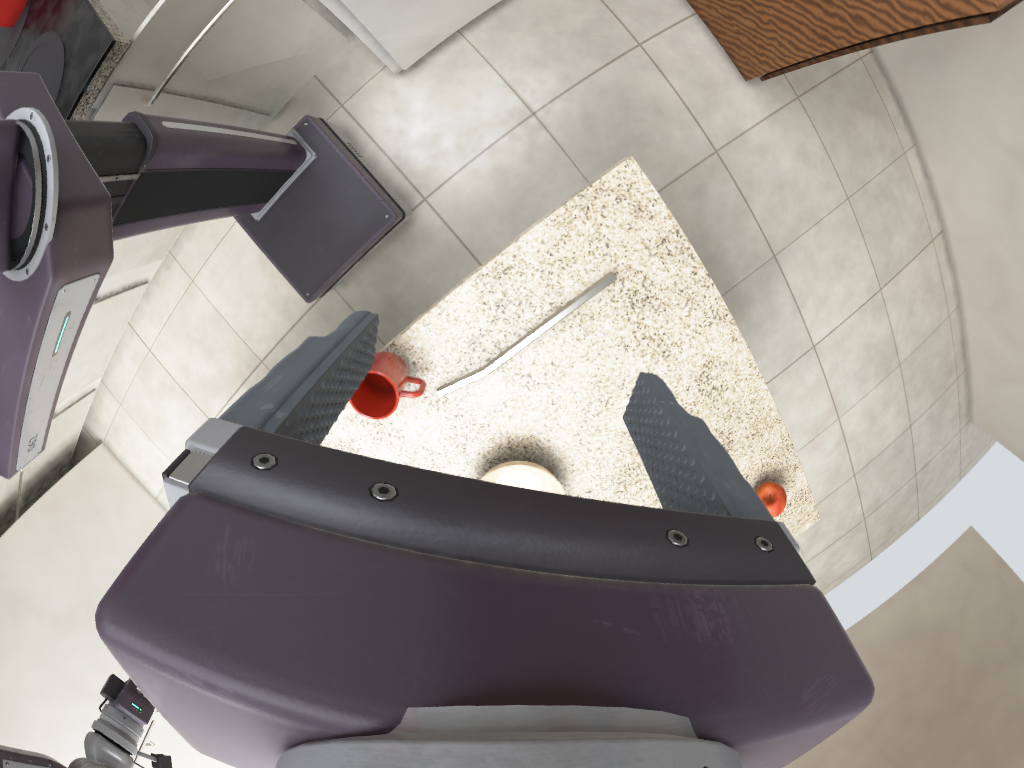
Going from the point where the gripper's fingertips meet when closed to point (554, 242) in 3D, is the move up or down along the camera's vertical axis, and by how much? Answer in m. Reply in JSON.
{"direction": "up", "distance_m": 0.217}

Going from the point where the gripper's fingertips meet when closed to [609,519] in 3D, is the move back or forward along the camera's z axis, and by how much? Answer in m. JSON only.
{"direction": "back", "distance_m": 0.112}

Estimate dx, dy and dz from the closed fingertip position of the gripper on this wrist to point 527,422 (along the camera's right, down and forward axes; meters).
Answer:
(0.030, 0.076, 0.627)

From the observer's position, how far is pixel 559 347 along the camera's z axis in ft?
2.475

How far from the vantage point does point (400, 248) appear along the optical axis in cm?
142.8

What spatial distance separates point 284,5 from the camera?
0.703 meters

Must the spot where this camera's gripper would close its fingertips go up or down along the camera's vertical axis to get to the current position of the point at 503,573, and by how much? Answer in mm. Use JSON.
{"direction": "down", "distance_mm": 32}

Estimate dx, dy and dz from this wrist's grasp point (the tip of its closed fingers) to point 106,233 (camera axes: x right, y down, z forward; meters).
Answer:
(-0.350, -0.124, 0.076)

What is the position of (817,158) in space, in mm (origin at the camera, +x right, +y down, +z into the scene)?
(1153, -851, 1270)

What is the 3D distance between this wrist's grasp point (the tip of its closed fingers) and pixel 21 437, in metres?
0.563

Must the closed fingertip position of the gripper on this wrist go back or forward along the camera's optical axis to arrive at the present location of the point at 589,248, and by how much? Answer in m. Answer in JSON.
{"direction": "forward", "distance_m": 0.501}

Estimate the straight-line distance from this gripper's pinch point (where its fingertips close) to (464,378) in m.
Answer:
0.585

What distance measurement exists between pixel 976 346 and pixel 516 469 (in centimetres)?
256.4

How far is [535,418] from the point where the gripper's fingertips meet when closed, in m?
0.629

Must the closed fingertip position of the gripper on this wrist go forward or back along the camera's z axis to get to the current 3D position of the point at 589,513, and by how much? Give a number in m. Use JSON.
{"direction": "back", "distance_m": 0.112}

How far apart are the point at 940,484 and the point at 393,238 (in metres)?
3.489

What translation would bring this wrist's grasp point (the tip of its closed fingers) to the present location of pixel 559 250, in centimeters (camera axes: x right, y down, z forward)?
(7.8, -20.5, 50.2)

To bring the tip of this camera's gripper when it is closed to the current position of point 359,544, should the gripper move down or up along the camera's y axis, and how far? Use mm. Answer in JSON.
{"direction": "down", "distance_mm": 28}

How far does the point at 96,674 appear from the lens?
1.037 metres

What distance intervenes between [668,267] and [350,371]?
0.663 meters
